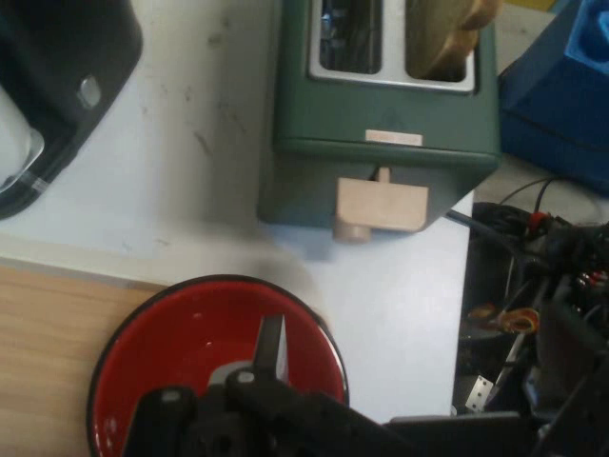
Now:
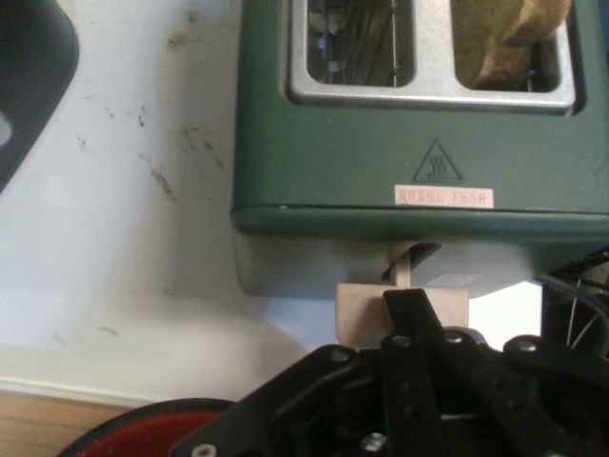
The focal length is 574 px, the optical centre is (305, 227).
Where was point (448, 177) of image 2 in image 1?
[397, 127]
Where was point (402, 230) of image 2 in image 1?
[370, 157]
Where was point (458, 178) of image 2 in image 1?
[402, 128]
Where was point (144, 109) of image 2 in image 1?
[189, 89]
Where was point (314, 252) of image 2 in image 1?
[317, 173]
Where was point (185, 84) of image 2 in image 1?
[219, 71]
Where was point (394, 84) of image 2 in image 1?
[369, 72]
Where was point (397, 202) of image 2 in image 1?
[367, 139]
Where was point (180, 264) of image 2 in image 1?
[213, 199]
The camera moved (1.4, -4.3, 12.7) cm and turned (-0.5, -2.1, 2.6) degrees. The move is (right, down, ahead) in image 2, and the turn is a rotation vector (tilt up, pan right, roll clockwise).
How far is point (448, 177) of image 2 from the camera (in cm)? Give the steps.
Match in image 1: (397, 127)
Lens distortion: small
Corrected for the turn = (397, 127) rotated by (0.5, 2.1, -2.6) degrees = (414, 117)
Parallax in y = 117 - 177 = -60 px
Pixels from centre = 117 - 227 = -110 px
Depth = (focal length · move down - pixels from centre · move ahead) / parallax = (574 · (-4.3) - (-110) · 12.7) / (-60) = (-2468.2 - (-1397)) / (-60) = -1071.2 / (-60) = 17.9 cm
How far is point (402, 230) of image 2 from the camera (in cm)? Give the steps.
Match in image 1: (370, 157)
Lens distortion: small
Corrected for the turn = (370, 157) rotated by (0.5, 2.1, -2.6) degrees = (388, 148)
Parallax in y = 148 - 230 = -82 px
Pixels from centre = 148 - 227 = -79 px
Depth = (focal length · move down - pixels from centre · move ahead) / parallax = (574 · (-4.3) - (-79) · 12.7) / (-82) = (-2468.2 - (-1003.3)) / (-82) = -1464.9 / (-82) = 17.9 cm
